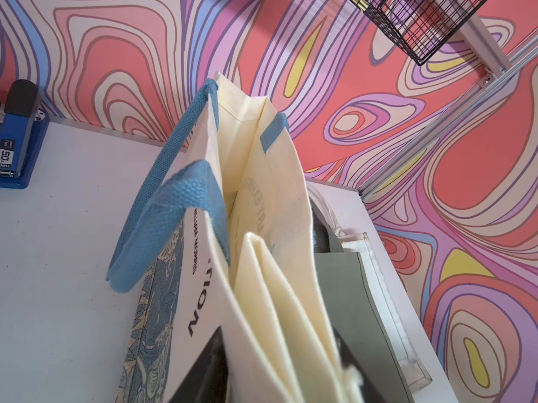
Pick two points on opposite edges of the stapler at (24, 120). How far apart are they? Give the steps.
Physical size ≈ 15.4 cm
Endpoints: (7, 187), (34, 84)
Size in pixels = √((34 − 7)² + (187 − 84)²) = 106 px
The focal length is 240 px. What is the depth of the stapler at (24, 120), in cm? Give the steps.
Distance = focal length × physical size / size in pixels = 240 × 15.4 / 106 = 34.9 cm
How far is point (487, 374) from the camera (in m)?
0.541
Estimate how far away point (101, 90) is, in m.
0.420
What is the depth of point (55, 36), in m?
0.351
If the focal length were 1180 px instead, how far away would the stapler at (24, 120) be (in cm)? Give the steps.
Distance = focal length × physical size / size in pixels = 1180 × 15.4 / 106 = 171.4 cm
